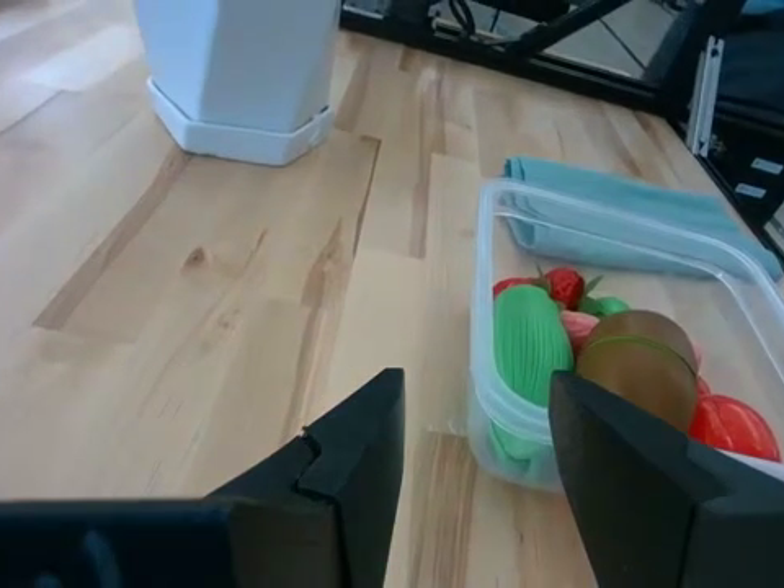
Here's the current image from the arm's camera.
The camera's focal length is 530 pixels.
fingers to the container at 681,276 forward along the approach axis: 29 cm
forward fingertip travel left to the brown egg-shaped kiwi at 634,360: 11 cm
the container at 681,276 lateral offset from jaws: right 18 cm
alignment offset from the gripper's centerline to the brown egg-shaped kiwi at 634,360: right 8 cm / down 5 cm
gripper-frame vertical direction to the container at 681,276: down
